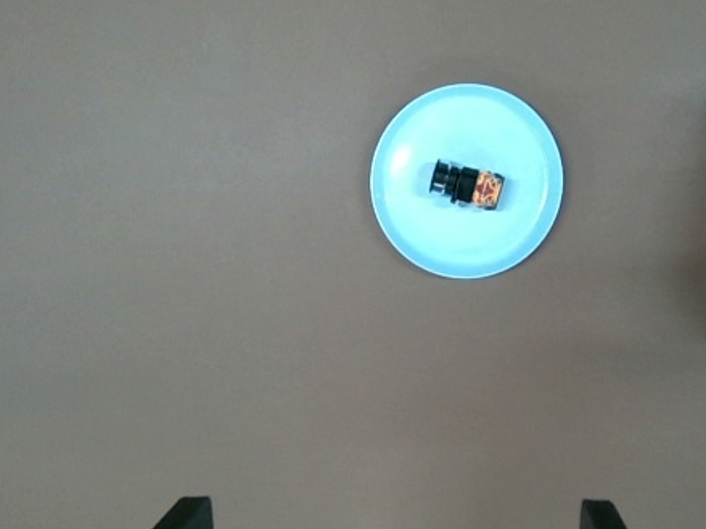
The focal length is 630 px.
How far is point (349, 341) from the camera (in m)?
0.654
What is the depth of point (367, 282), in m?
0.643
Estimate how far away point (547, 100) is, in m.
0.605
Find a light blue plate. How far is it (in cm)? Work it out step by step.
Pixel: (475, 126)
Edges: (466, 84), (466, 277)
Apparent span = 277 - 84 = 193 px
Actual span ≈ 18.5 cm
Distance from the camera = focal length × actual span / apparent span = 630 × 18.5 / 193 = 60.4 cm
